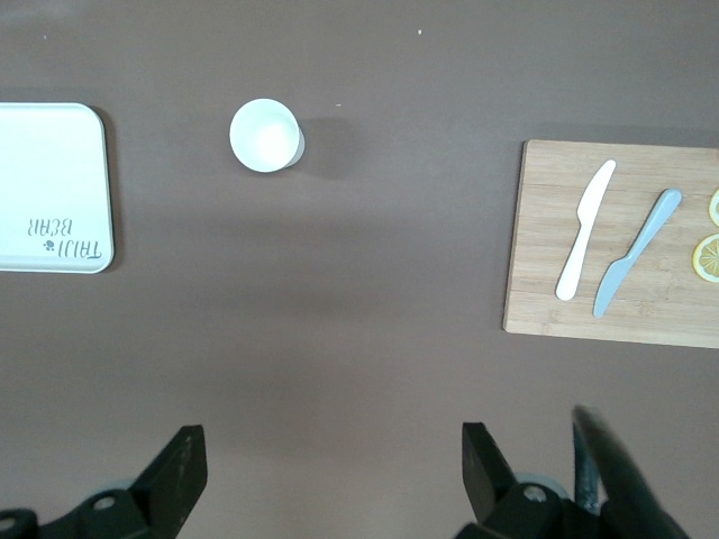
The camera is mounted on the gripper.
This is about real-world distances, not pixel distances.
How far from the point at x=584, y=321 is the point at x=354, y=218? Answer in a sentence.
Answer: The vector from the point at x=354, y=218 to the point at x=584, y=321 has a length of 31.9cm.
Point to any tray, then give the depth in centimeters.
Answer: x=46, y=167, 57.2cm
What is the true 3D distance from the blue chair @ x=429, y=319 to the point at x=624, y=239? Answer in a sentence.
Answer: No blue chair in view, so I can't say.
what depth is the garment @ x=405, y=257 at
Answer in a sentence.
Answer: I don't see the garment anywhere in the frame.
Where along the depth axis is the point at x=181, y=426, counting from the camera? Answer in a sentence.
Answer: The point at x=181, y=426 appears at a camera distance of 62.4cm.
